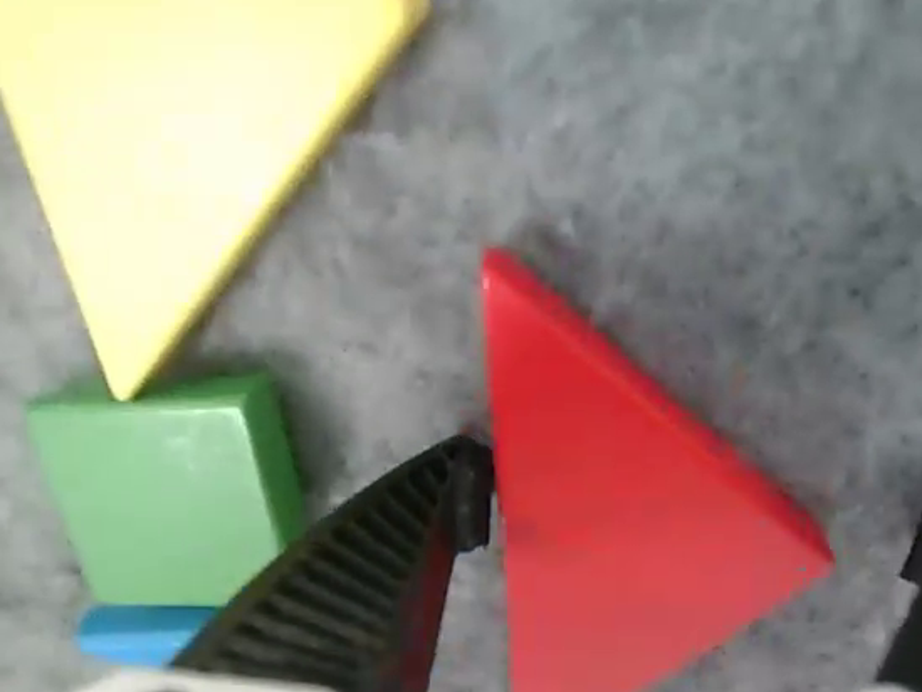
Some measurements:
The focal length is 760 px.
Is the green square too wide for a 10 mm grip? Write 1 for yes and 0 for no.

1

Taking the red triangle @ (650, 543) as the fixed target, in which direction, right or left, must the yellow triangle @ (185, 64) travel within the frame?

right

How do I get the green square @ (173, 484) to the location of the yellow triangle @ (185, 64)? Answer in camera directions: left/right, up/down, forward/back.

right 14 mm, then up 49 mm, then back 25 mm

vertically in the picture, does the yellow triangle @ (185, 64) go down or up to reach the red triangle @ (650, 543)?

down

